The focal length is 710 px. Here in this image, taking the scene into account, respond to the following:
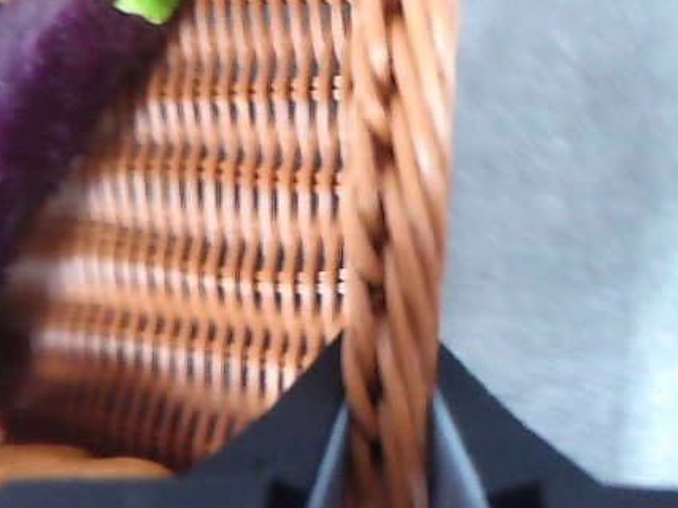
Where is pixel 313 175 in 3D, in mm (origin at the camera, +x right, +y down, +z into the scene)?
(-6, -19, 170)

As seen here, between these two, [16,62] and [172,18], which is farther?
[172,18]

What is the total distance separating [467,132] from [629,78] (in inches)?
1.67

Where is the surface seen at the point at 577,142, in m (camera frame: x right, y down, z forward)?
(0.060, -0.028, 0.176)

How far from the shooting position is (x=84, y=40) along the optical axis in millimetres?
168

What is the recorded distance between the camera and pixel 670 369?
169 mm

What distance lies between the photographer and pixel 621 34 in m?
0.171

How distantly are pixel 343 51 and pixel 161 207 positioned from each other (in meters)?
0.061

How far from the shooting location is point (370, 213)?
0.322ft

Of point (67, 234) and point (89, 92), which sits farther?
point (67, 234)

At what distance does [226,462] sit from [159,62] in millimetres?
127

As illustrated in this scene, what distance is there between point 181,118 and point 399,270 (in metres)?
0.105

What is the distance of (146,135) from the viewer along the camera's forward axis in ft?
0.606

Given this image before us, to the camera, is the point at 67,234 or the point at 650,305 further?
the point at 67,234

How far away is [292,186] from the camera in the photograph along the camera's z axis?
0.172m

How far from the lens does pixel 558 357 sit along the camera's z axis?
17.9 centimetres

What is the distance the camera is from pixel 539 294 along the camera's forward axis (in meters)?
0.180

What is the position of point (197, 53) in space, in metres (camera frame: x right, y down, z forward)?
(-0.036, -0.051, 0.182)

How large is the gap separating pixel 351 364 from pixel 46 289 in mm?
126

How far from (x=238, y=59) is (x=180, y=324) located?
2.66 inches

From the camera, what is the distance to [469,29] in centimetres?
18.6
